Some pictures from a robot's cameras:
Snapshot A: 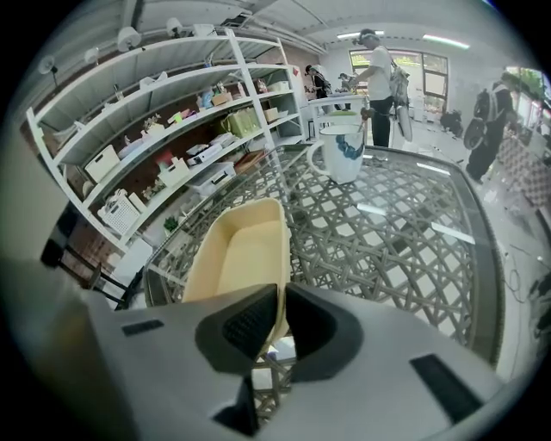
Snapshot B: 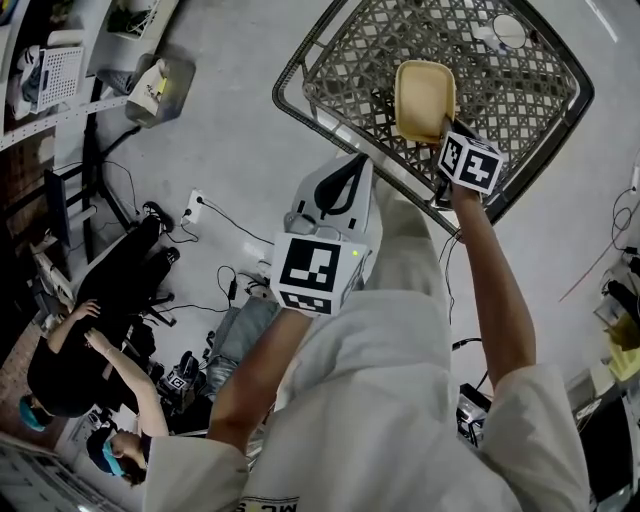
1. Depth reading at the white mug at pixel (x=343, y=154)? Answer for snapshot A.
It's 17.9 centimetres away.
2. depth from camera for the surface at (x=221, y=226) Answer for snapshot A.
16.3 centimetres from the camera.
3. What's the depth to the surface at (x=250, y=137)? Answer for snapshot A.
139.1 centimetres or so.
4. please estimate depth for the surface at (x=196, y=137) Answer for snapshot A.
136.7 centimetres, roughly.
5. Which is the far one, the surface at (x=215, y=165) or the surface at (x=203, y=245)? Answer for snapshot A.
The surface at (x=215, y=165) is the more distant one.
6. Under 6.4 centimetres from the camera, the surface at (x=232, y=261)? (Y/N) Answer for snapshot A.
N
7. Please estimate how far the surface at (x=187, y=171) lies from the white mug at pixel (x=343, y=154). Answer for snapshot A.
roughly 120.1 centimetres
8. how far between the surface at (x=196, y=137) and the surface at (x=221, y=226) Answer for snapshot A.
About 189.7 centimetres, straight-line.
